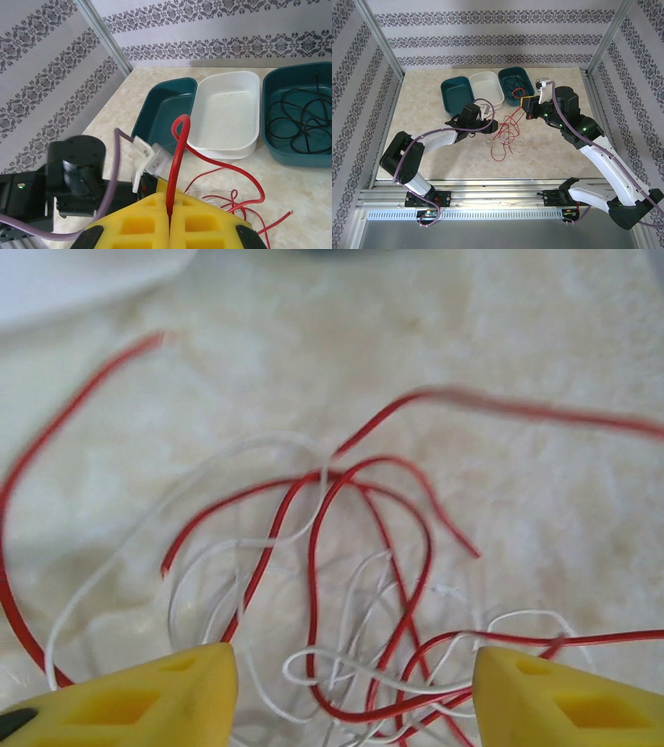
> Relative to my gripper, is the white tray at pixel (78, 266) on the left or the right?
From the hand's current position, the white tray at pixel (78, 266) is to the left.
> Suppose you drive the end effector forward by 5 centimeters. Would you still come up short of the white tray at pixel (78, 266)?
yes
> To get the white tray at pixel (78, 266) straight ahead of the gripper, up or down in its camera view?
The gripper, to aim squarely at the white tray at pixel (78, 266), must move in the image up.
